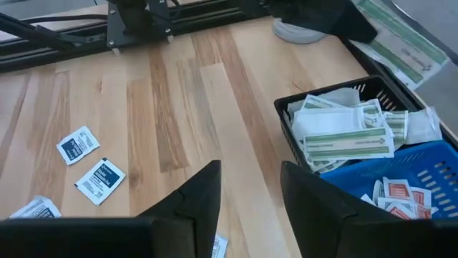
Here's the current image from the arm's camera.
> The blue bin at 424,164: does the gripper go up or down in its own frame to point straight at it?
In the gripper's frame, pointing straight at the blue bin at 424,164 requires the gripper to move down.
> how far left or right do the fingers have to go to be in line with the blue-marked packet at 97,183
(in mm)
Looks like 188 mm to the left.
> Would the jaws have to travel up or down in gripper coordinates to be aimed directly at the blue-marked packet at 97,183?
In the gripper frame, pointing straight at the blue-marked packet at 97,183 requires the gripper to move down.
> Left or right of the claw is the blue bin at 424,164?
Easy: right.
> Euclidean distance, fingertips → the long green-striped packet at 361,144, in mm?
Estimated at 199 mm.
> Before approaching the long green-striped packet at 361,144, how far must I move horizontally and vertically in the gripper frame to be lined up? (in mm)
Shift 135 mm to the right and 49 mm down.
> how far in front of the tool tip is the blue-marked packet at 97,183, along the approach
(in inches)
It's 6.7 in.
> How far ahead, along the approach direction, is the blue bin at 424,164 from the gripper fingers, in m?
Still 0.143 m.
